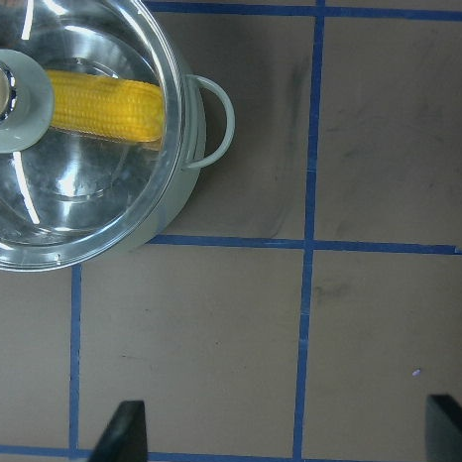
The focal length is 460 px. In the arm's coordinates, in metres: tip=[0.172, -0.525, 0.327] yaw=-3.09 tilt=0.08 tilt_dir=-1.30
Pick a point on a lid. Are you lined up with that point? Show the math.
Lid: pixel (78, 189)
Going straight down, the gripper lands at: (266, 288)
Error right in the picture ≈ -0.176 m
Error up in the picture ≈ 0.101 m
Picture right, in the arm's axes = (cos(yaw), sin(yaw)) = (cos(-3.09), sin(-3.09)) = (-0.999, -0.052)
Picture up, in the arm's axes = (-sin(yaw), cos(yaw)) = (0.052, -0.999)
Move = error right × picture right + error up × picture up = -0.176 × (-0.999, -0.052) + 0.101 × (0.052, -0.999) = (0.181, -0.092) m
New position = tip + move = (0.172, -0.525) + (0.181, -0.092) = (0.353, -0.617) m
Length of the move = √(0.181² + (-0.092)²) = 0.203 m
Lined up (within 0.02 m)? 0.203 ≥ 0.02, so no
